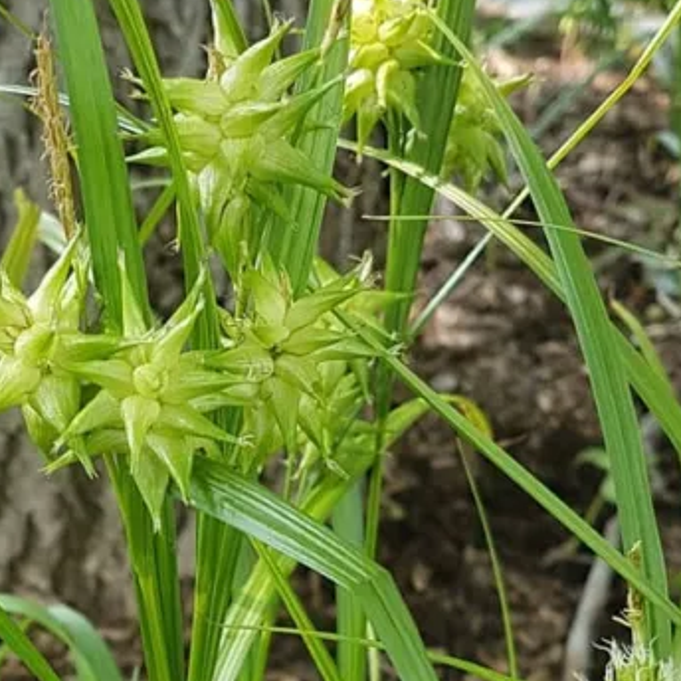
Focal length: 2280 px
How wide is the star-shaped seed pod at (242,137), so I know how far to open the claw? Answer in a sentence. In reality, the star-shaped seed pod at (242,137) is 3.1 centimetres wide.
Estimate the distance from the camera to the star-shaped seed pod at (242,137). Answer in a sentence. Relative to the camera, the star-shaped seed pod at (242,137) sits at a depth of 29.5 centimetres.
